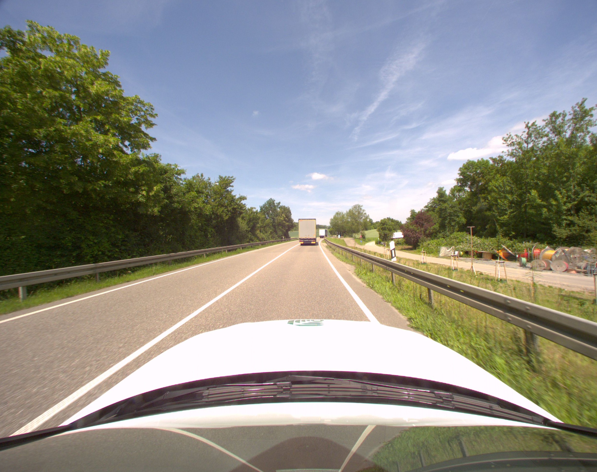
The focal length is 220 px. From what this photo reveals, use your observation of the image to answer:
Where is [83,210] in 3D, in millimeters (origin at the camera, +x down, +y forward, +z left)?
(-1103, 10249, 10056)

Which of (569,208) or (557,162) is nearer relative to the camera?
(557,162)

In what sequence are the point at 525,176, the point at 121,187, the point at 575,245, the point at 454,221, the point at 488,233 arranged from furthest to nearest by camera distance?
the point at 454,221 > the point at 488,233 > the point at 525,176 > the point at 575,245 > the point at 121,187

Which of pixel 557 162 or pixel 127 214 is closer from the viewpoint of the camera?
pixel 127 214

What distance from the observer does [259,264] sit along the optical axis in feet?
40.1

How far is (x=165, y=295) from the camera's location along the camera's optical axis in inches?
237

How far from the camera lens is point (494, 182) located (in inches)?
1560

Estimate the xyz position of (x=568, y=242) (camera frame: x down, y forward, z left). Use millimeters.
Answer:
(986, 29792, -35424)

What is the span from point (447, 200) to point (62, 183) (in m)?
57.4

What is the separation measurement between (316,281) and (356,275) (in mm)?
1866

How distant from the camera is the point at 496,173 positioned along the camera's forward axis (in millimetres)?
38665

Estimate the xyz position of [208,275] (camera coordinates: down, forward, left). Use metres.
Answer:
(1.61, 9.01, 3.81)

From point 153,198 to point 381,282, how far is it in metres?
11.7

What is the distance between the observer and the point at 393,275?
689 centimetres

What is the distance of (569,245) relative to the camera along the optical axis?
94.2 ft

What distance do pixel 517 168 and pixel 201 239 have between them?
4741 centimetres

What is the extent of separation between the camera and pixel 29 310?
193 inches

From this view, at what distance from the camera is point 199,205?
1688 centimetres

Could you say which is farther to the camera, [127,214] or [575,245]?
[575,245]

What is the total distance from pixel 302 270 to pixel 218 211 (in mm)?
16000

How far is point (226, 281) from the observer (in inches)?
303

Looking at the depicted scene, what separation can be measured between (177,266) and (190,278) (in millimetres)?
3479

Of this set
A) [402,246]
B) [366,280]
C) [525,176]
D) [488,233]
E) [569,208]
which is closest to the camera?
[366,280]
